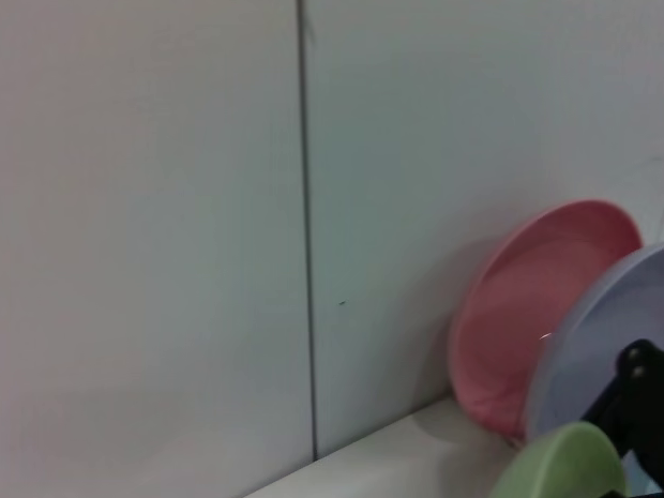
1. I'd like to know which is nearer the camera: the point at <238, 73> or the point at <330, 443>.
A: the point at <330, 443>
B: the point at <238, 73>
B
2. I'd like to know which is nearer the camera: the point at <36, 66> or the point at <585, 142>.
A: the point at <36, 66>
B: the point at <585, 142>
A
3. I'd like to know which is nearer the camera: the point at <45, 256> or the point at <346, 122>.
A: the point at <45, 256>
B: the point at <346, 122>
A
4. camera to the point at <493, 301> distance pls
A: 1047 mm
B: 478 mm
B
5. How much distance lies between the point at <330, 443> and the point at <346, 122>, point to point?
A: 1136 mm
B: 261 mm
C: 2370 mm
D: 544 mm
B
